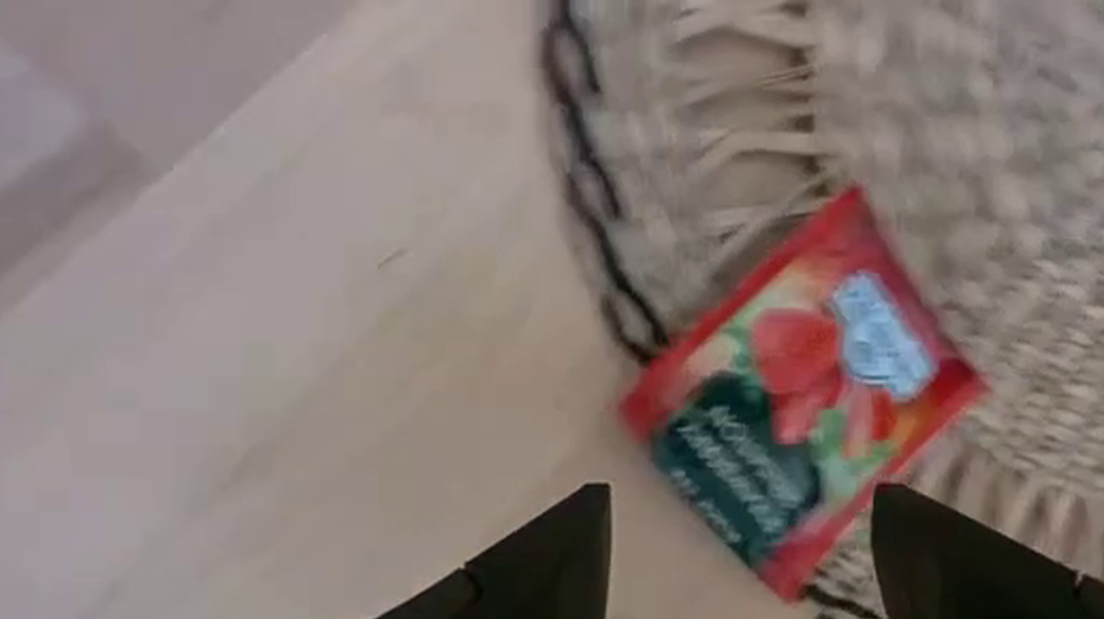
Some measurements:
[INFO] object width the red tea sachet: 3 inches.
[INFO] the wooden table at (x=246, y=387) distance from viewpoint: 5 inches.
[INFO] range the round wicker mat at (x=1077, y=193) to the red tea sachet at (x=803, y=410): 4 inches.
